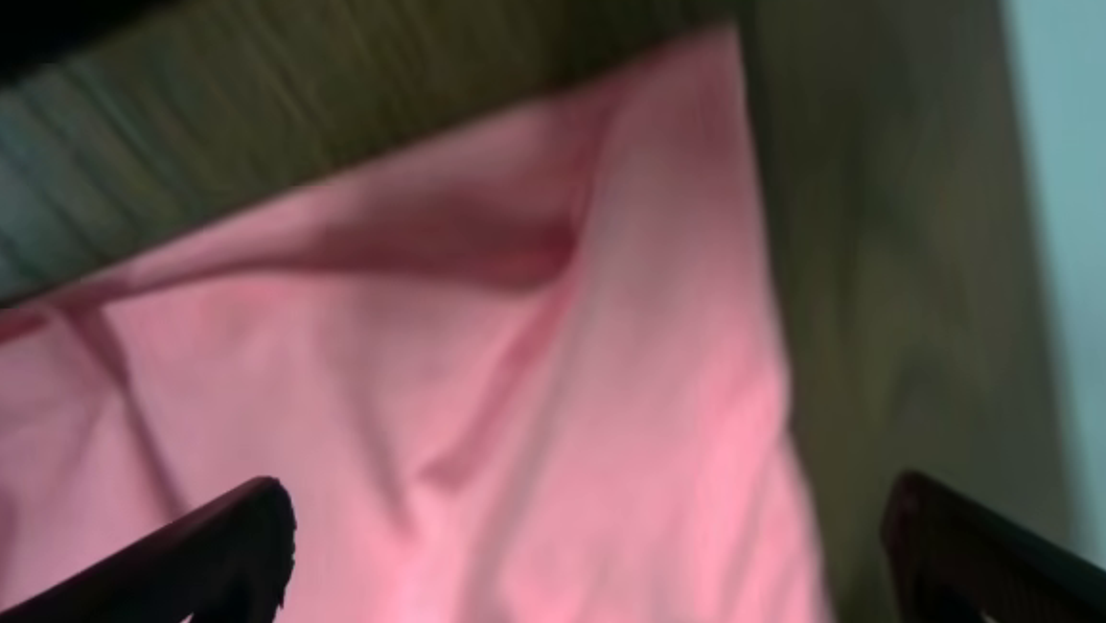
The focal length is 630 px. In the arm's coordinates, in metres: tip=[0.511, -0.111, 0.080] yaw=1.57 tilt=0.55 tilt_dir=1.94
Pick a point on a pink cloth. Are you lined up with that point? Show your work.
Pink cloth: pixel (462, 342)
Spot straight below the gripper: (418, 339)
Offset right in the picture: about 0.012 m
Offset up in the picture: about -0.003 m
Picture right, in the arm's axes = (cos(yaw), sin(yaw)) = (cos(1.57), sin(1.57)) = (0.001, 1.000)
Picture up, in the arm's axes = (-sin(yaw), cos(yaw)) = (-1.000, 0.001)
Move = offset right * picture right + offset up * picture up = 0.012 * (0.001, 1.000) + (-0.003) * (-1.000, 0.001) = (0.003, 0.012) m
Goal = tip + move = (0.511, -0.111) + (0.003, 0.012) = (0.514, -0.099) m
Length of the move = sqrt(0.003^2 + 0.012^2) = 0.012 m
Lined up (within 0.02 m)? 0.012 < 0.02, so yes
